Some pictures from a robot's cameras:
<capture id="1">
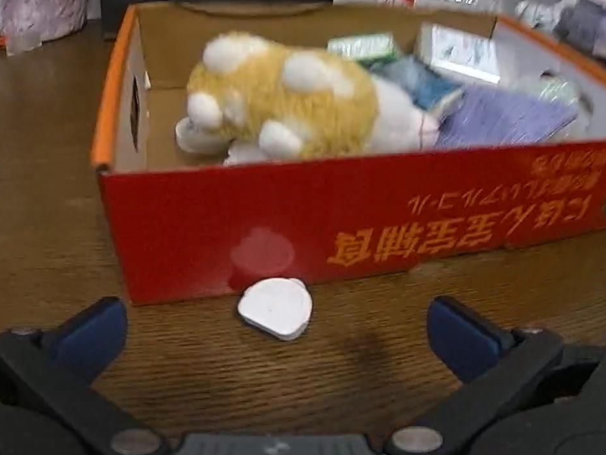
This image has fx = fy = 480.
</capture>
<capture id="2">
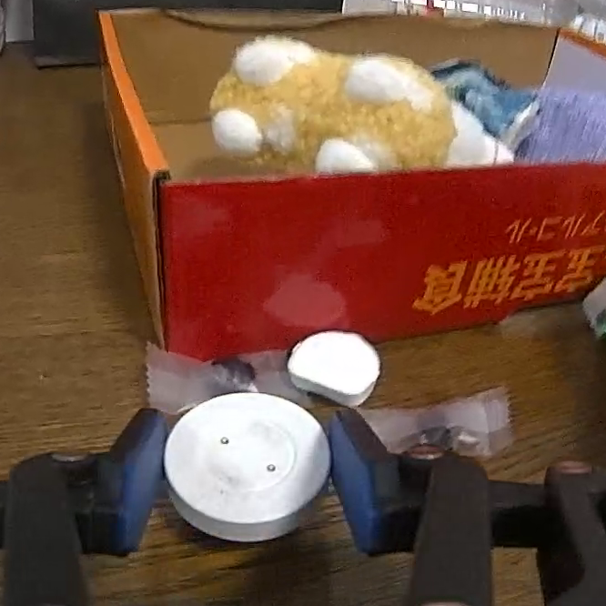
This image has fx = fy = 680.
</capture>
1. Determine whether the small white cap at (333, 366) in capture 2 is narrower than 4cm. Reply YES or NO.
YES
